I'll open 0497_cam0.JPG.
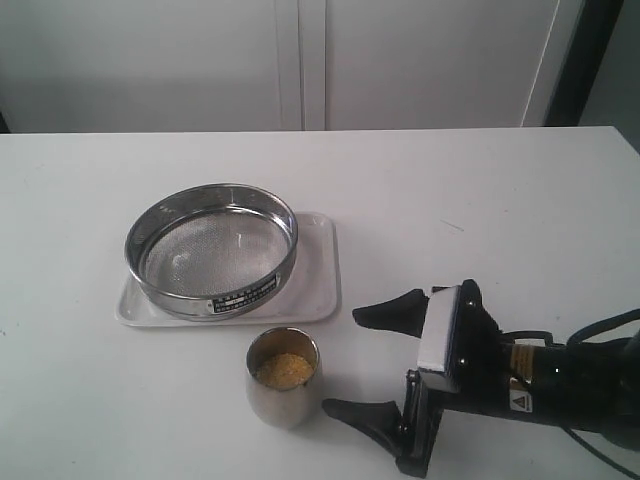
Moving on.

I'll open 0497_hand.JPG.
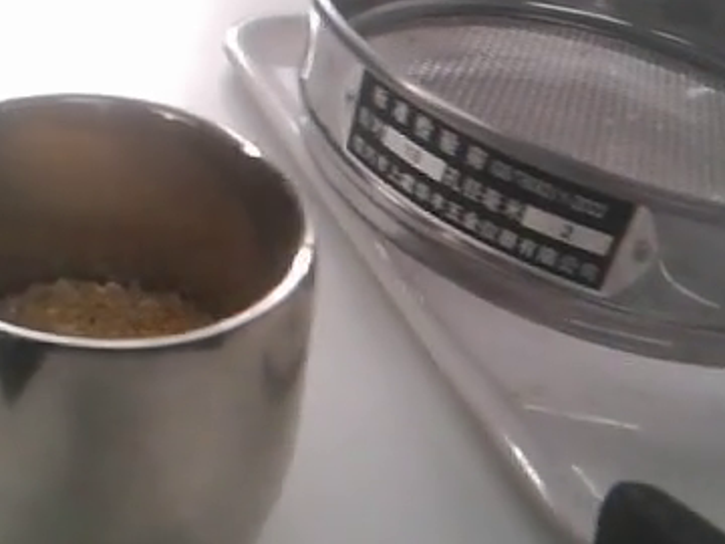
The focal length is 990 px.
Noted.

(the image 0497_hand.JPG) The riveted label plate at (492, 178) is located 14.8 centimetres from the end effector's fingertips.
